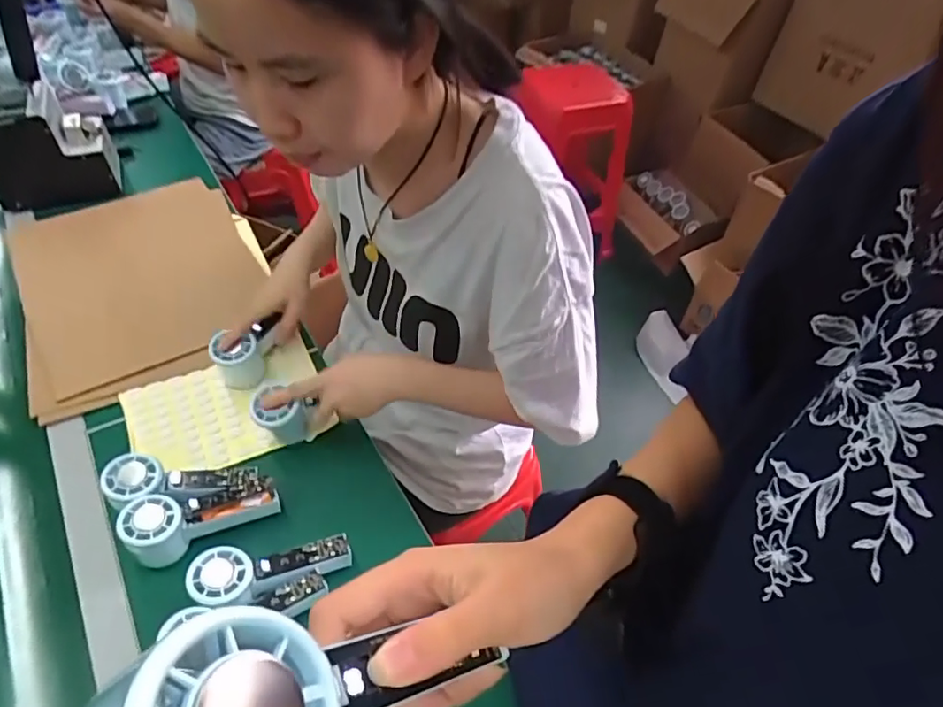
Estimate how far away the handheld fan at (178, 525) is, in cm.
60.2
